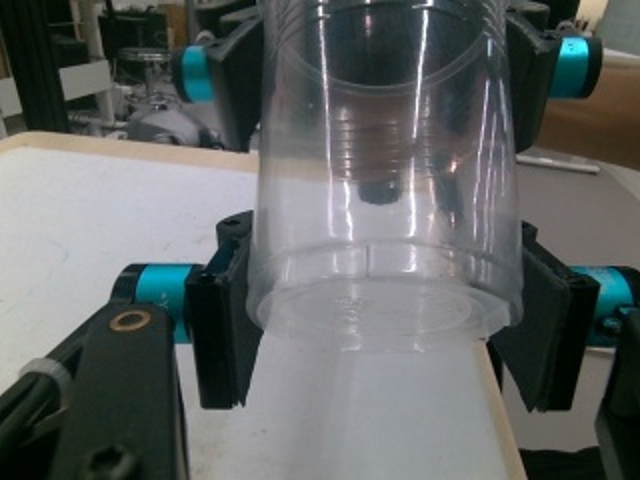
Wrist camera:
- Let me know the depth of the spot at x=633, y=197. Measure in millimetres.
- Roughly 2512 millimeters
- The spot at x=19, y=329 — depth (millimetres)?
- Roughly 269 millimeters
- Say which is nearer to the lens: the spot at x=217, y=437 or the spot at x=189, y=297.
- The spot at x=189, y=297
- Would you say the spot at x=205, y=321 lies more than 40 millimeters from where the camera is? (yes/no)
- Yes
